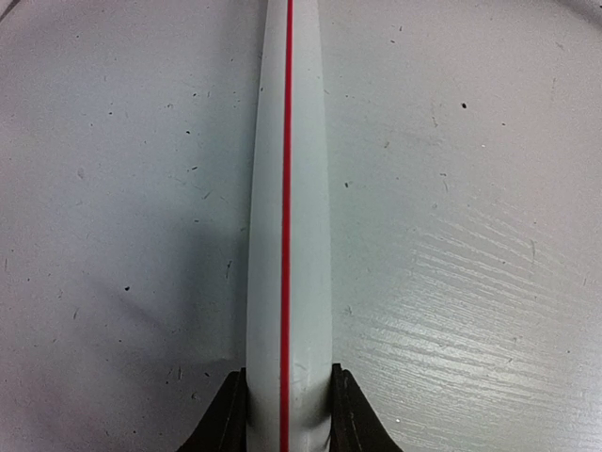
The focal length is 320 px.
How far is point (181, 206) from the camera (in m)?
0.119
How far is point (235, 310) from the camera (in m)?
0.105
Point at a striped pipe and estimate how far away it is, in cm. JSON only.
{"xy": [308, 188], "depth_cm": 10.6}
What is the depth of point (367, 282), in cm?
10.4
